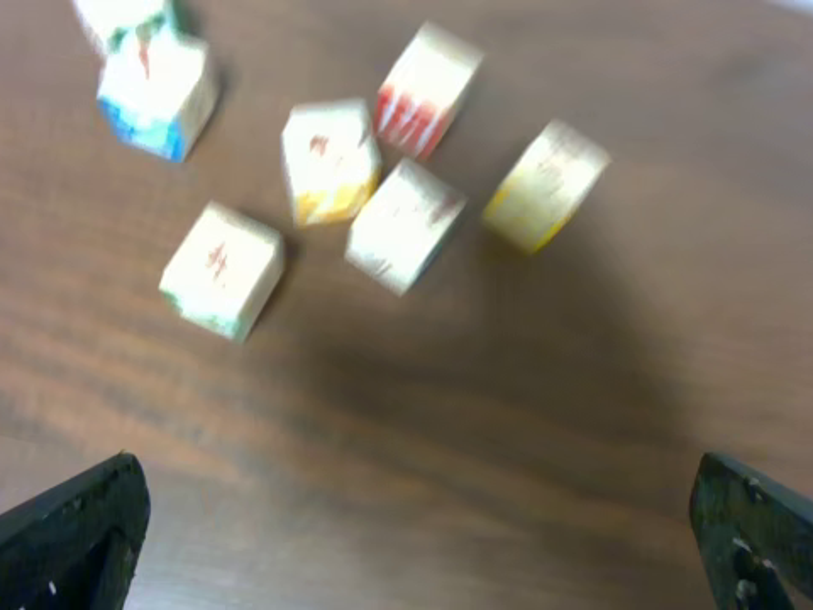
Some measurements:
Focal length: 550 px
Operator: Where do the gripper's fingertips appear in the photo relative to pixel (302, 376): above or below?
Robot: Below.
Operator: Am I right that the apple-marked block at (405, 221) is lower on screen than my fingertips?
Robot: No.
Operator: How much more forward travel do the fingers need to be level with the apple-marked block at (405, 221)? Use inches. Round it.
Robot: 5 inches.
